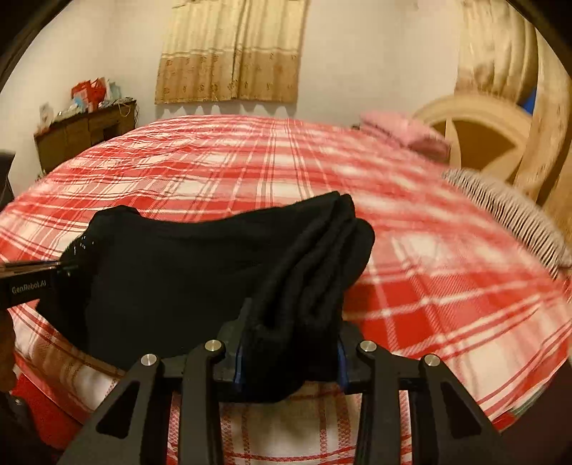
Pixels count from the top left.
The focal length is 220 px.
For the point at 346,235 versus the point at 262,319, the deeper object is the point at 346,235.
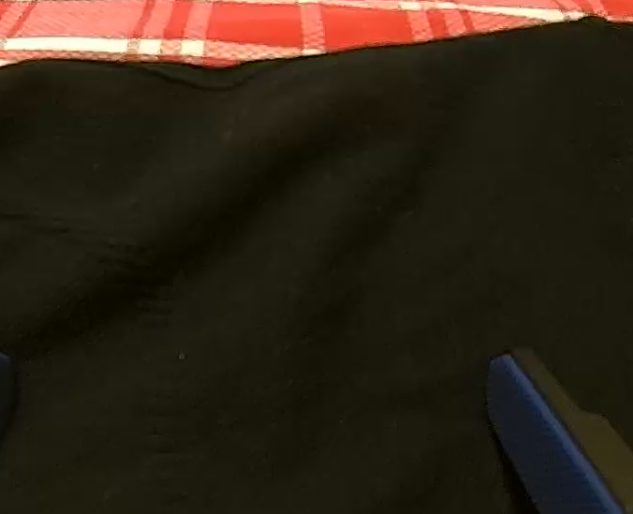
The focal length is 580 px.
For the point at 420,58 versus the point at 292,227, the deeper object is the point at 420,58.
